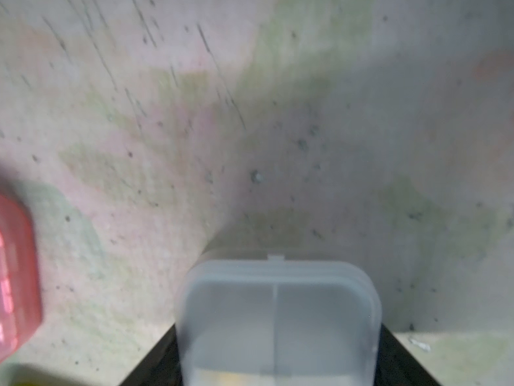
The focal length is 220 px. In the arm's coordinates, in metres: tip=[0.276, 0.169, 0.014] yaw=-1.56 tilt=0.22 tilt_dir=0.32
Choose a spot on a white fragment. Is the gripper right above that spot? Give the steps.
White fragment: at (423, 346)
Where the gripper would land: (271, 316)
Error right in the picture ≈ 0.068 m
Error up in the picture ≈ -0.012 m
Picture right, in the arm's axes = (cos(yaw), sin(yaw)) = (cos(-1.56), sin(-1.56)) = (0.011, -1.000)
Picture up, in the arm's axes = (-sin(yaw), cos(yaw)) = (1.000, 0.011)
Move = error right × picture right + error up × picture up = 0.068 × (0.011, -1.000) + (-0.012) × (1.000, 0.011) = (-0.011, -0.068) m
Goal = tip + move = (0.276, 0.169) + (-0.011, -0.068) = (0.265, 0.101) m
Distance to move = √((-0.011)² + (-0.068)²) = 0.069 m
Lined up (within 0.02 m)? 0.069 ≥ 0.02, so no
